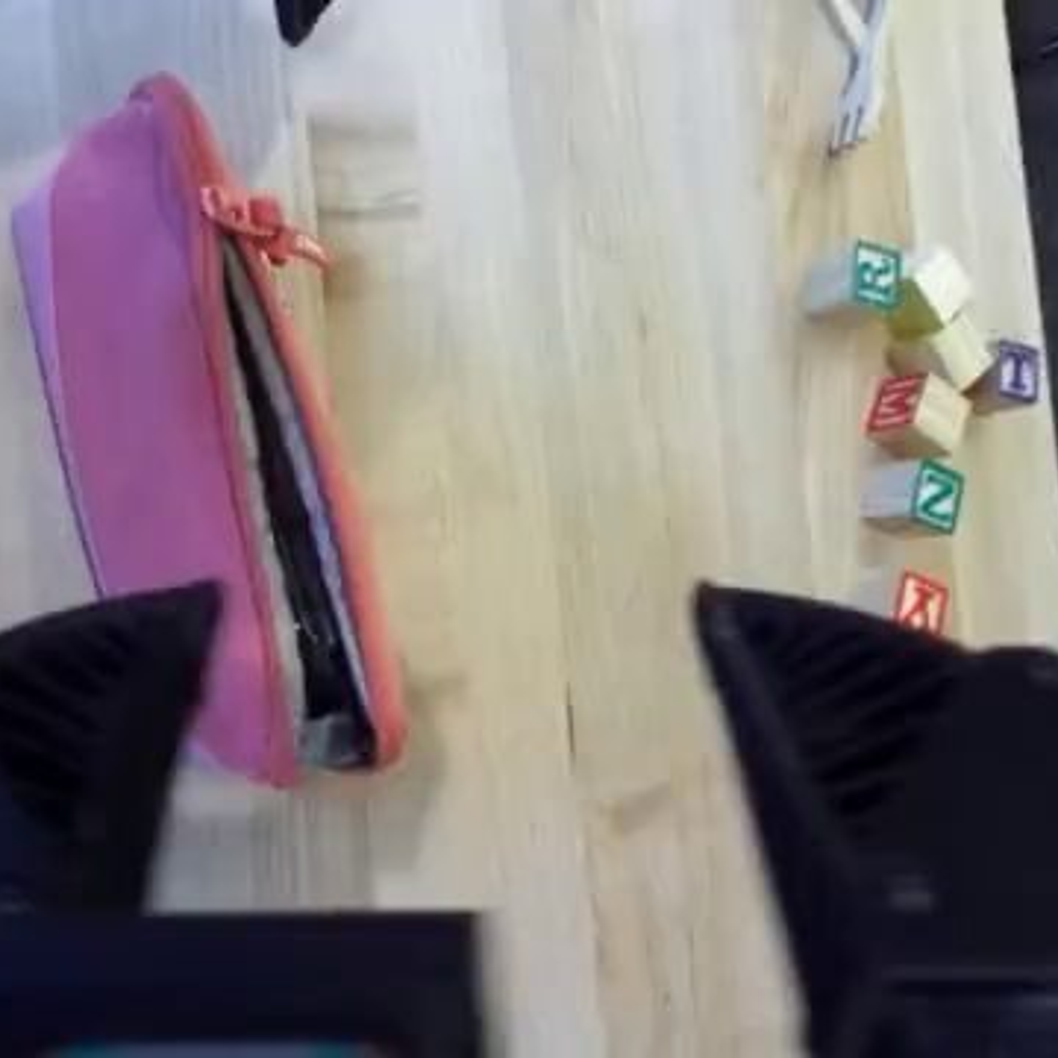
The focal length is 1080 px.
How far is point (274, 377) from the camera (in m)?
0.309
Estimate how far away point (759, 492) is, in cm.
49.7
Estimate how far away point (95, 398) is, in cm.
33.5
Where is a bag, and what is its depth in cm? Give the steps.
Position in the image: (204, 468)
Endpoints: (139, 85), (269, 784)
Size in the image = √((269 − 139)² + (784 − 85)²) = 711 px
True size ≈ 22.2 cm
Distance = focal length × true size / size in the image = 1080 × 22.2 / 711 = 33.7 cm
